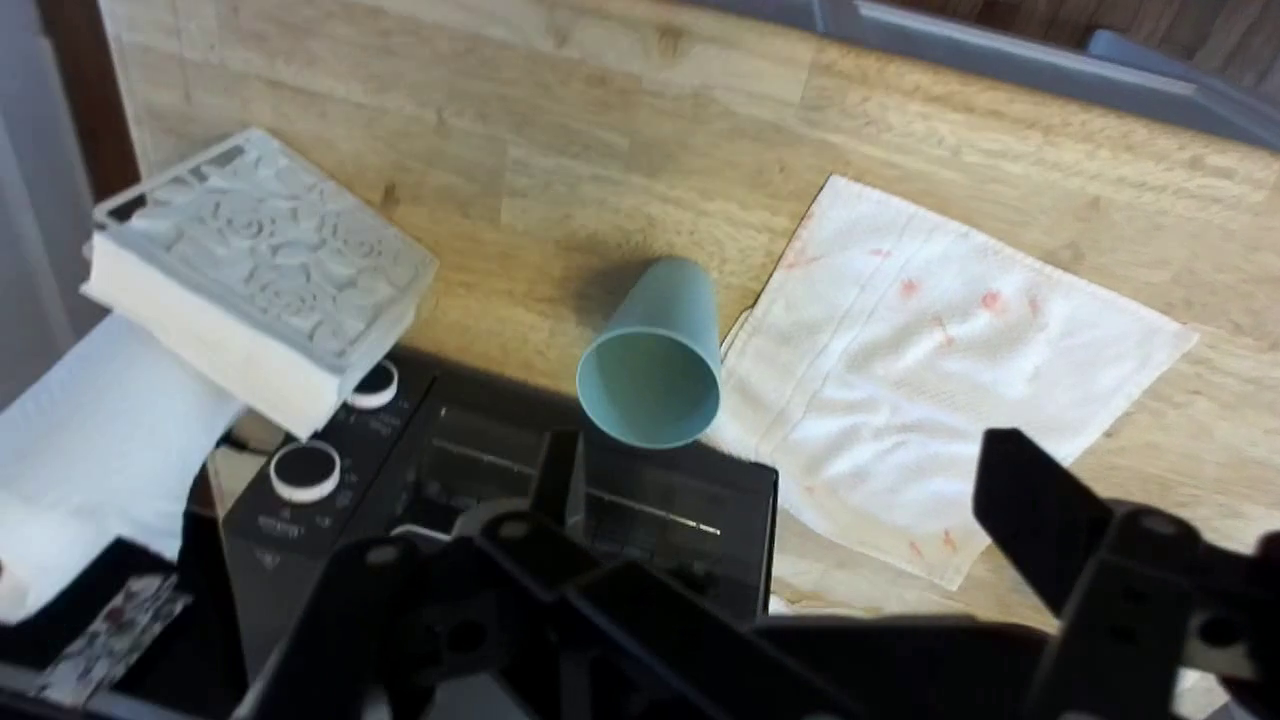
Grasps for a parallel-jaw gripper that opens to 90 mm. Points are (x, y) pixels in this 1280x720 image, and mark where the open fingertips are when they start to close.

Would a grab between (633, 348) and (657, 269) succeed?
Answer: Yes

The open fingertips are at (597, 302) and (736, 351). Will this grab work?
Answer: Yes

